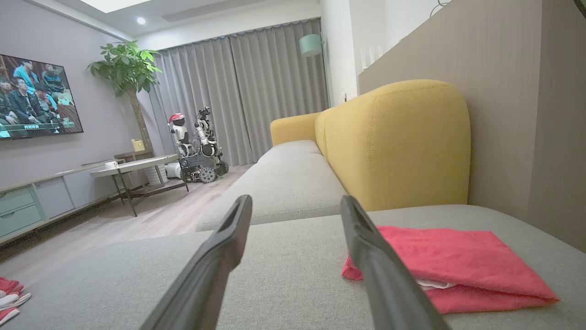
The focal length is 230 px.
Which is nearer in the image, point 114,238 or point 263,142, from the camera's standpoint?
point 114,238

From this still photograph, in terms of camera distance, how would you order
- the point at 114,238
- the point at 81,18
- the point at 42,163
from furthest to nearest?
the point at 81,18 > the point at 42,163 > the point at 114,238

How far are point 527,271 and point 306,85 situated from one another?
12.335 feet

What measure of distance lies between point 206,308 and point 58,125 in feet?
10.524

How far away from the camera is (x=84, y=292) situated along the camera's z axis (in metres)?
0.397

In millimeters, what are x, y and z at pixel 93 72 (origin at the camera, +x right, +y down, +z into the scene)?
(-2454, -1354, 2662)

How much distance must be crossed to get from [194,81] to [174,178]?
63.67 inches

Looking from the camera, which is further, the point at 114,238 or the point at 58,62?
the point at 58,62

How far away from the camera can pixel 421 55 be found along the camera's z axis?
2.774 ft

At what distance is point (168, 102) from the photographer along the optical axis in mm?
3760

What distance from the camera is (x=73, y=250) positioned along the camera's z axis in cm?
152.2

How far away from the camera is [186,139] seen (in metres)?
3.631

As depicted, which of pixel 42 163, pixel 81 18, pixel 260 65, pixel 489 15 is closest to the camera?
pixel 489 15

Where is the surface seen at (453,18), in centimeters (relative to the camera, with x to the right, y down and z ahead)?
(47.1, -48.4, 64.0)

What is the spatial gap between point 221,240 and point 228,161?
405.7 centimetres

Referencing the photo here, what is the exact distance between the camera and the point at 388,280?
66 mm

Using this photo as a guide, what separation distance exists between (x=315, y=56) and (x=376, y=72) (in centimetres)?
251.4

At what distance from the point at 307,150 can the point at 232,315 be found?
170.6cm

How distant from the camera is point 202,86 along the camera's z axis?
3.682 m

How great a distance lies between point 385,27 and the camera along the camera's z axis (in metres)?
1.708

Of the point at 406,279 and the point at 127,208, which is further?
the point at 127,208

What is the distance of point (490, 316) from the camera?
0.242 metres

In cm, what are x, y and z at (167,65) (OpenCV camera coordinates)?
(-205.5, -191.4, 361.1)
